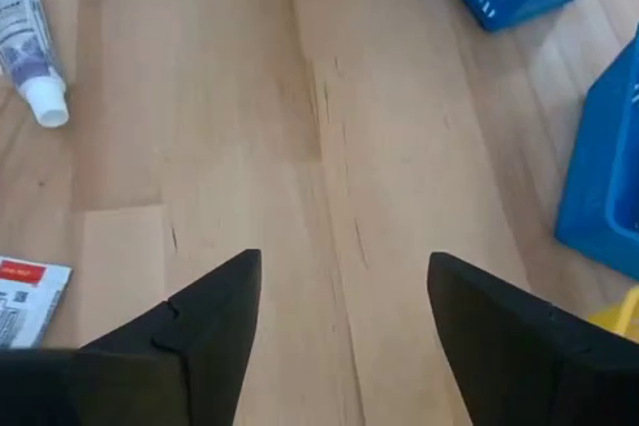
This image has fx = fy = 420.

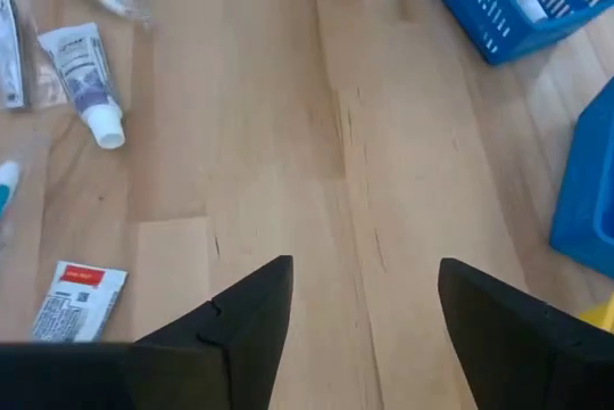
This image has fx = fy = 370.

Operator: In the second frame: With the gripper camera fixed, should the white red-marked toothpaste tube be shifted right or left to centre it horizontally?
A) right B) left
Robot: A
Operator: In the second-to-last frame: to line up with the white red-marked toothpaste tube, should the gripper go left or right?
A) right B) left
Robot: B
